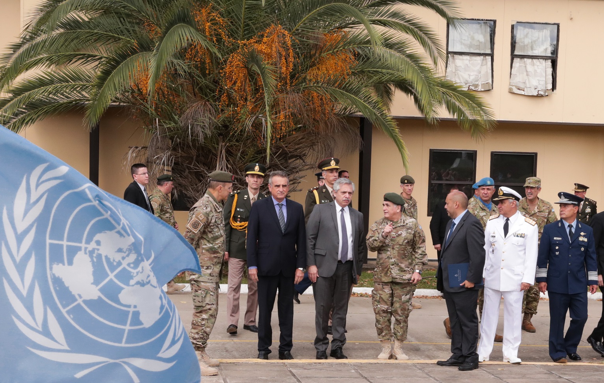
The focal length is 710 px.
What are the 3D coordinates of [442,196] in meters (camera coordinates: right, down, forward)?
(3.25, 0.13, 16.54)

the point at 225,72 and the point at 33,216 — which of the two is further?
the point at 225,72

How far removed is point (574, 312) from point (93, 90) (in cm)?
801

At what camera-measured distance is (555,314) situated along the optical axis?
8346 millimetres

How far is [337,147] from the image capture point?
48.2ft

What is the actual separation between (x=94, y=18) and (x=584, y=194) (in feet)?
33.4

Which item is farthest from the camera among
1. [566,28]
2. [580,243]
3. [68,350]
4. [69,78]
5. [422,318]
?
[566,28]

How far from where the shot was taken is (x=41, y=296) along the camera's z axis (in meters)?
3.10

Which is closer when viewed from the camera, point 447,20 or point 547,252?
point 547,252

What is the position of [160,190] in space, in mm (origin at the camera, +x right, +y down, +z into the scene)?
(-2229, -12, 11112)

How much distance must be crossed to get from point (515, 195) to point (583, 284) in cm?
134

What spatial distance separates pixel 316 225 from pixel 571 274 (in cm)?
299

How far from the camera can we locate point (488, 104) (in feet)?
51.7

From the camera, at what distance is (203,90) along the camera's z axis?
12437 mm

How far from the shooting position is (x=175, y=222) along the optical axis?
443 inches

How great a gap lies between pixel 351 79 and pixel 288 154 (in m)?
1.87

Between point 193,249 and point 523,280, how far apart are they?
505 cm

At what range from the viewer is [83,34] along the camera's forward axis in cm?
1190

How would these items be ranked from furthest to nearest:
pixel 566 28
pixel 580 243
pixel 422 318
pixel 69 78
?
pixel 566 28
pixel 69 78
pixel 422 318
pixel 580 243

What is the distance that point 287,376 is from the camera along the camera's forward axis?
6.81 m

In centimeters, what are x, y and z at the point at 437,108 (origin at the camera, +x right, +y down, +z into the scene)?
(294, -181, 1551)

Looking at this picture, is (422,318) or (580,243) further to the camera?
(422,318)

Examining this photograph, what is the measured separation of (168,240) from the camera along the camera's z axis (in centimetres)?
386
